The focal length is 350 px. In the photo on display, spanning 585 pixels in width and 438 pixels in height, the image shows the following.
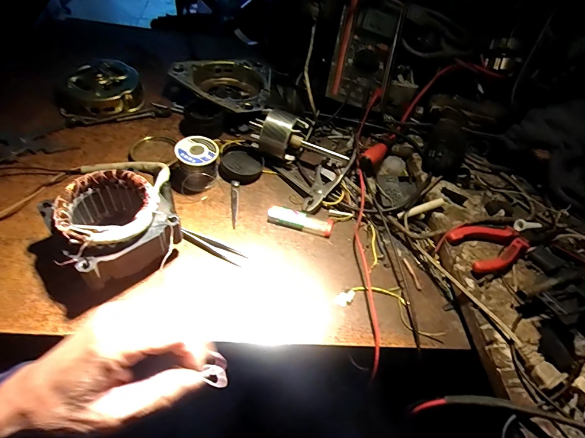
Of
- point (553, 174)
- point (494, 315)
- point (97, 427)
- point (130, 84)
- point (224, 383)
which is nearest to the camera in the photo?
point (97, 427)

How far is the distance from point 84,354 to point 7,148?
389 millimetres

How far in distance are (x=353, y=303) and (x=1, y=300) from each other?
1.176ft

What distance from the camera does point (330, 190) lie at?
475 mm

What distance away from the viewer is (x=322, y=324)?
1.246 feet

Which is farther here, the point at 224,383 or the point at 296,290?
the point at 296,290

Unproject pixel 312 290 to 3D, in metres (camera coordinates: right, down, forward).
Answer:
(0.023, 0.082, 0.397)

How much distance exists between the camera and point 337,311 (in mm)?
388

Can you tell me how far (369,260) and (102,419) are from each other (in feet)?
1.013

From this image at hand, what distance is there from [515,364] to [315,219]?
0.261 meters

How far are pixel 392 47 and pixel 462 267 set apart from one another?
0.372 metres

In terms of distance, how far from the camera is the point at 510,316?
0.372 metres

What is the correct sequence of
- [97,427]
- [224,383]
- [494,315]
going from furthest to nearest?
1. [494,315]
2. [224,383]
3. [97,427]

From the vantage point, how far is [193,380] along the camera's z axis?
260 mm

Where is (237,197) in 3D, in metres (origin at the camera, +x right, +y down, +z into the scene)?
(-0.073, -0.028, 0.460)

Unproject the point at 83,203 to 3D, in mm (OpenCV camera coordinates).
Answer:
(-220, -16, 367)

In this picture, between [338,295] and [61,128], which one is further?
[61,128]

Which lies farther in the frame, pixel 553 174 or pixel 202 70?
pixel 202 70

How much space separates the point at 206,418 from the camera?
57.6 centimetres

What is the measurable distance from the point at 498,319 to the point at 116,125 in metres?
0.551

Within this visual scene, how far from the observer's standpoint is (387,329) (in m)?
0.381

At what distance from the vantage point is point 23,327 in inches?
13.11

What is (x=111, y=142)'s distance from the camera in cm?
48.9
